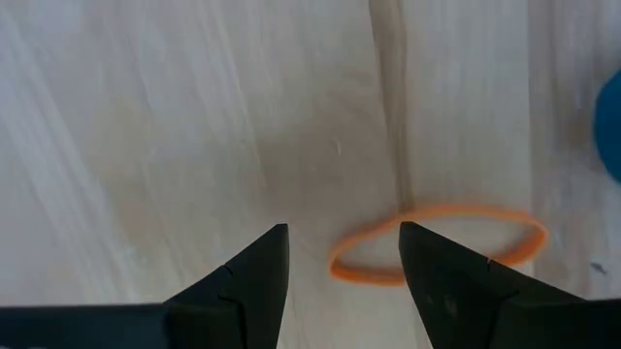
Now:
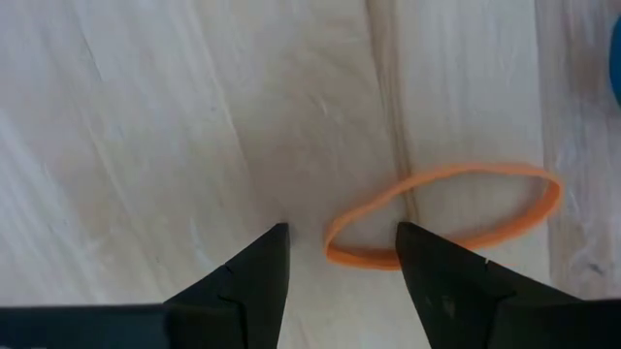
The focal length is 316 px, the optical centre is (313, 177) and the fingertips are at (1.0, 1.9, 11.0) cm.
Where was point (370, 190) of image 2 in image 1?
[374, 219]
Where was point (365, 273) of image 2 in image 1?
[365, 289]
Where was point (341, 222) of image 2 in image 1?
[347, 243]
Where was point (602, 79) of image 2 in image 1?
[587, 139]
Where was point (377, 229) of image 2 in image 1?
[379, 253]
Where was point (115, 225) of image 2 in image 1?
[151, 234]
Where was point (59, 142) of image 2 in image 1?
[111, 159]
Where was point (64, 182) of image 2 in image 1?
[110, 192]
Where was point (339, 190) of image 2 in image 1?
[346, 217]
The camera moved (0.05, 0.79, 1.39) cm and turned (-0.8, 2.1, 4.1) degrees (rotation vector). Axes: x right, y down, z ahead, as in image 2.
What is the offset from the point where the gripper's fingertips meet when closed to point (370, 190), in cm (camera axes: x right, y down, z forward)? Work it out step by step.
Same point in image 1: (374, 219)
Lens distortion: small
Without the rotation = (374, 219) rotated by (0.8, -2.1, -4.1) degrees = (365, 210)
Parallax in y = 210 - 190 = 20 px
Pixels from centre = 210 - 177 = 33 px
Depth = (focal length * move down - pixels from centre * move ahead) / parallax = (316 * 0.79 - 33 * 1.39) / 20 = (249.64 - 45.87) / 20 = 203.77 / 20 = 10.2 cm
Right of the camera = (x - centre x) * depth / focal length = (370 - 313) * 10.2 / 316 = 1.8 cm
Down from the camera = (y - centre y) * depth / focal length = (190 - 177) * 10.2 / 316 = 0.4 cm
Offset = (right, down, depth) - fingertips = (1.8, 0.4, 10.2) - (1.0, 1.9, 11.0) = (0.8, -1.5, -0.8) cm
Between the fingers? maybe
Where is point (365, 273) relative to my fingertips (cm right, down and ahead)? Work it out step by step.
Same point in image 1: (365, 289)
Lens distortion: small
Without the rotation = (365, 289) rotated by (0.8, -2.1, -4.1) degrees = (361, 280)
Parallax in y = 280 - 273 = 7 px, too small to triangulate
Estimated depth ~ 10.9 cm
Right of the camera = (x - centre x) * depth / focal length = (365 - 313) * 10.9 / 316 = 1.8 cm
Down from the camera = (y - centre y) * depth / focal length = (273 - 177) * 10.9 / 316 = 3.3 cm
Offset = (right, down, depth) - fingertips = (1.8, 3.3, 10.9) - (1.0, 1.9, 11.0) = (0.8, 1.4, -0.1) cm
Between the fingers? maybe
